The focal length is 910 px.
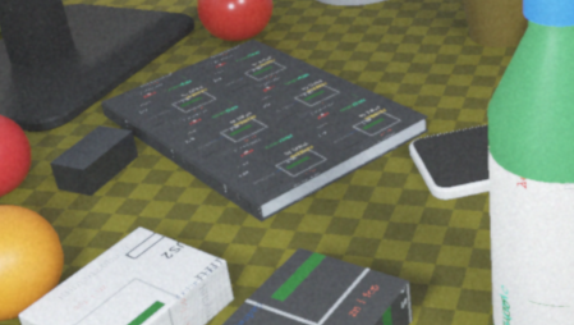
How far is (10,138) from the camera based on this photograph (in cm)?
62.5

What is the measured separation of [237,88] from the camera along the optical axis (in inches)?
28.25

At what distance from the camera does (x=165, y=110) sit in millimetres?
702

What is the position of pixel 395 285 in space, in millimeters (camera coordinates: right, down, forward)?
(55, 63, 464)

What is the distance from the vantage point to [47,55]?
2.711 feet

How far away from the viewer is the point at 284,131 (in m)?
0.650

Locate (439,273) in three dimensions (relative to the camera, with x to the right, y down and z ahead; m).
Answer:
(0.086, 0.062, 0.511)

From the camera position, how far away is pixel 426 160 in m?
0.598

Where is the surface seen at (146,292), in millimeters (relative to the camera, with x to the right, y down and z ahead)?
(-74, 68, 488)

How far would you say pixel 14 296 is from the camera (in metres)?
0.502

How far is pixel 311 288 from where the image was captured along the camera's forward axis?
47.2cm

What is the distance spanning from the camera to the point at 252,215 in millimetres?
585
